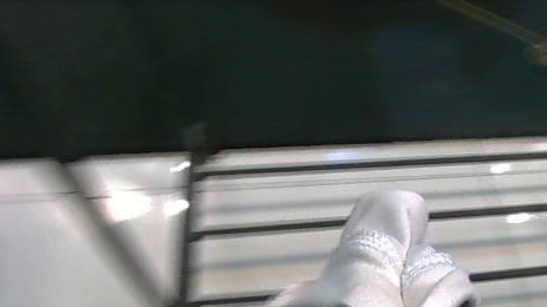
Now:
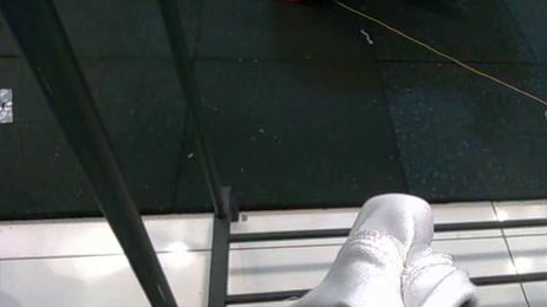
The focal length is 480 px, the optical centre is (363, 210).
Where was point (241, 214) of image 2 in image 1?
[214, 152]
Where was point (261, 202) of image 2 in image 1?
[236, 140]
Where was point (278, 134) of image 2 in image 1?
[253, 72]
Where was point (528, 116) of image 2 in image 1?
[515, 51]
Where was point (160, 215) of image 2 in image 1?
[132, 155]
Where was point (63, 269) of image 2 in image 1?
[34, 210]
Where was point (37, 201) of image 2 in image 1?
[5, 142]
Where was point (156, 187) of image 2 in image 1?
[128, 127]
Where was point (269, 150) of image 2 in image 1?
[245, 89]
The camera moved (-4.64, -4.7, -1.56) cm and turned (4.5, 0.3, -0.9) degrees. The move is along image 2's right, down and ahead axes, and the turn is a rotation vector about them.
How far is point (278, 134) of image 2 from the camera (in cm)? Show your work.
Match in image 1: (253, 72)
Lens distortion: small
Corrected for the turn = (253, 72) rotated by (-4.5, -0.3, 0.9) degrees = (254, 110)
Disparity in x = 254 - 278 = -24 px
Pixels from centre = 254 - 363 = -109 px
Depth = (focal length * move right - pixels from centre * move ahead) / disparity = (480 * (-4.64) - (-109) * (-1.56)) / (-24) = (-2227.2 - 170.04) / (-24) = -2397.24 / (-24) = 99.9 cm
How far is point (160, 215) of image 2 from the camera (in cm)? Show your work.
Match in image 1: (132, 155)
Lens distortion: small
Corrected for the turn = (132, 155) rotated by (-4.5, -0.3, 0.9) degrees = (131, 189)
Disparity in x = 131 - 160 = -29 px
Pixels from centre = 131 - 363 = -232 px
Depth = (focal length * move right - pixels from centre * move ahead) / disparity = (480 * (-4.64) - (-232) * (-1.56)) / (-29) = (-2227.2 - 361.92) / (-29) = -2589.12 / (-29) = 89.3 cm
